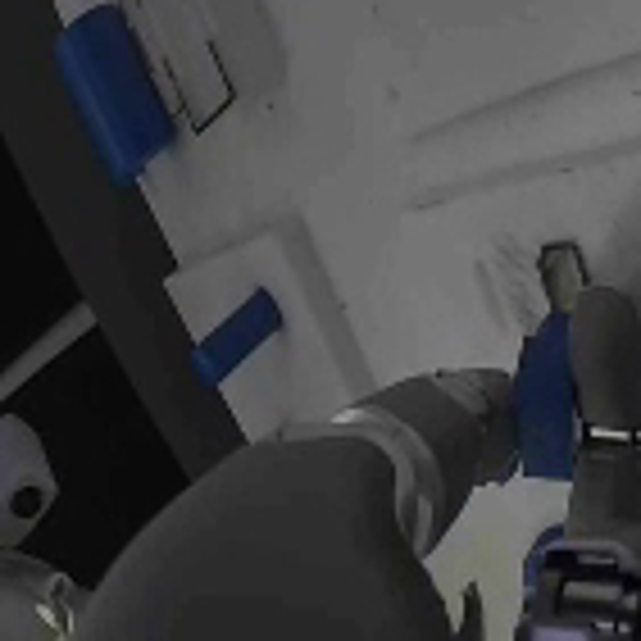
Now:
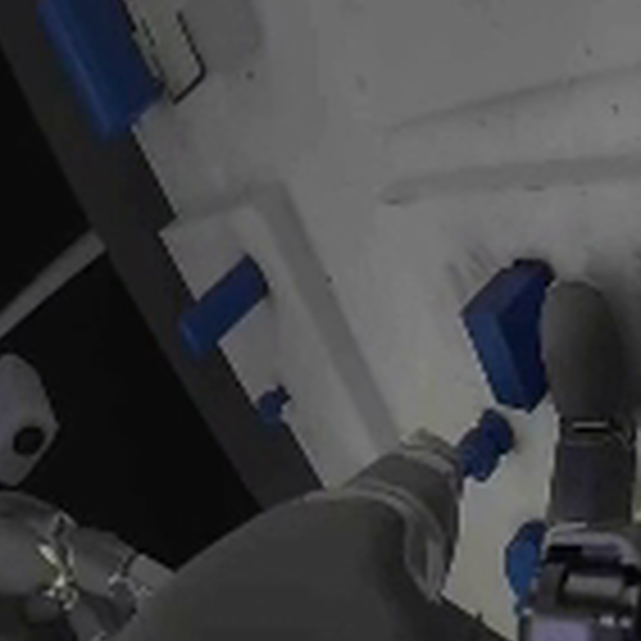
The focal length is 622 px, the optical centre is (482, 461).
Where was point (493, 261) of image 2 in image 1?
[521, 251]
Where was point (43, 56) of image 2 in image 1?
[43, 116]
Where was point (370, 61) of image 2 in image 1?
[403, 70]
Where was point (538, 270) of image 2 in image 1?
[567, 251]
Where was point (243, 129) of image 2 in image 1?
[261, 161]
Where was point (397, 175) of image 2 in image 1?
[421, 186]
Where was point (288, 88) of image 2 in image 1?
[312, 113]
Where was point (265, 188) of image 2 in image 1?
[282, 219]
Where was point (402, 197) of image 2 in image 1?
[429, 203]
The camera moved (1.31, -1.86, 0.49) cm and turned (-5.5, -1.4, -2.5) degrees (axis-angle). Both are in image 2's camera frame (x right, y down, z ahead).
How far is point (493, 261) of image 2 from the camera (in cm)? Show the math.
In image 1: (521, 251)
Lens distortion: too large to triangulate
Estimated depth ~ 14.5 cm
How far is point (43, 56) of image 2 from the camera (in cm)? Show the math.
In image 1: (43, 116)
Lens distortion: too large to triangulate
Estimated depth ~ 36.9 cm
